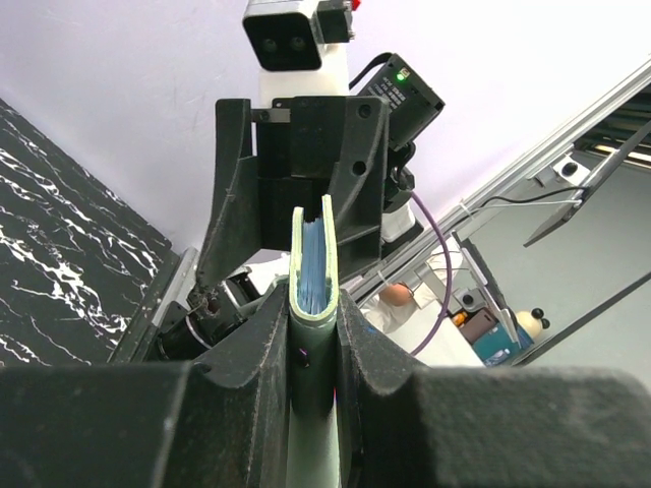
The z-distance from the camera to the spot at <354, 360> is 8 centimeters.
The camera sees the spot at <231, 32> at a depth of 61 centimeters.
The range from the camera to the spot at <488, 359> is 278 centimeters.
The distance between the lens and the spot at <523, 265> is 321 centimeters.
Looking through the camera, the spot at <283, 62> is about 25 centimeters away.
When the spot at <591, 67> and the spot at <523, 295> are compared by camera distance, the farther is the spot at <523, 295>.
